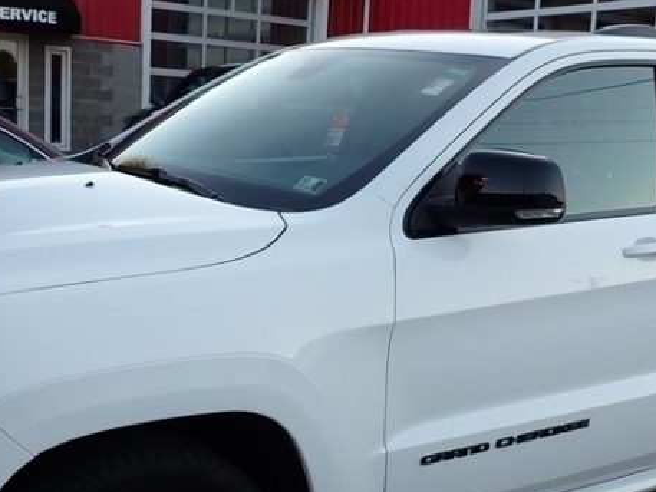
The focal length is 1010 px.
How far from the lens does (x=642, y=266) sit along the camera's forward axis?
3.11 metres

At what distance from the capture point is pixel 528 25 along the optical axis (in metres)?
16.9

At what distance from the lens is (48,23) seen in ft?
50.4

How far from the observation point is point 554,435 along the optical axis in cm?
292

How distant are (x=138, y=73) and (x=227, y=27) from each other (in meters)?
2.30

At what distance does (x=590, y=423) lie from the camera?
9.83 feet

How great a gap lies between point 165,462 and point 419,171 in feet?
3.43

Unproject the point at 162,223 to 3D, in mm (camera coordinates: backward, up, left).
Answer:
(-2450, 55, 403)

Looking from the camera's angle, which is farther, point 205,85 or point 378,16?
point 378,16

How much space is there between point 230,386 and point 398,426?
1.80 feet

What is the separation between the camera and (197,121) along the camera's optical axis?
3.48 meters

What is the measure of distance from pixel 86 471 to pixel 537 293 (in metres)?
1.36

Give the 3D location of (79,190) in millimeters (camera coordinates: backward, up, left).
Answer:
(-2795, 155, 691)

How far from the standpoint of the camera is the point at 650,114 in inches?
133

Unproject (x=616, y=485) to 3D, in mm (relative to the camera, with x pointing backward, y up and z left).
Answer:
(-3189, -765, -918)

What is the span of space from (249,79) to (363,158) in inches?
41.4

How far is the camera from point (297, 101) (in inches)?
131

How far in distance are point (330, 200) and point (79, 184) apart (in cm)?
75

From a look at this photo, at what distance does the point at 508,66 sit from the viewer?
3036mm
